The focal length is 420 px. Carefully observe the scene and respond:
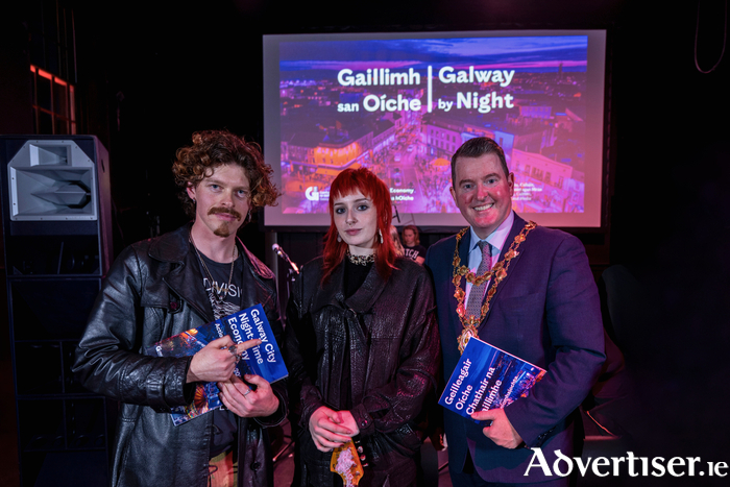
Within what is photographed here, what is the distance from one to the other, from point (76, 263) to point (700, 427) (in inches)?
138

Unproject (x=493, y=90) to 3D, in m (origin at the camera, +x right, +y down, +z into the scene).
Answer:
(1.48, -1.76, 4.77)

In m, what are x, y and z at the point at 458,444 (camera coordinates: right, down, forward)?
(0.35, 0.76, 1.58)

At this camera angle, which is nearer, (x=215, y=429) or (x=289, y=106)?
(x=215, y=429)

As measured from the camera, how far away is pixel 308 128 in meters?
4.97

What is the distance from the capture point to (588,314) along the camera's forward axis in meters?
1.41

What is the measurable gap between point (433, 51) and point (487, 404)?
4.36 m

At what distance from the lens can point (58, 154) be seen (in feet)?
8.13

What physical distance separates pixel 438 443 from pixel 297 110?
418 centimetres

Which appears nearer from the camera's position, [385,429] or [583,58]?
[385,429]

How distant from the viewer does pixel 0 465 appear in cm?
294

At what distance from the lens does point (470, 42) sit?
4746 mm

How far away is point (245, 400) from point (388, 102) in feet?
13.6

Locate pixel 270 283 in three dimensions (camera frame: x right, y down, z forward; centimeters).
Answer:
(-39, 16, 172)

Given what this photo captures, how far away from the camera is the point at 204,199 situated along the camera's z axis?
1619mm

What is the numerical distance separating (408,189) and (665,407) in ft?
10.8

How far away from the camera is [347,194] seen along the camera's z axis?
1.63 metres

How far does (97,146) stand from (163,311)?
1540mm

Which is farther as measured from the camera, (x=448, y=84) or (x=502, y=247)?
(x=448, y=84)

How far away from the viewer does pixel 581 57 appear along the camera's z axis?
185 inches

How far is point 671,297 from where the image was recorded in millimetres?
2291
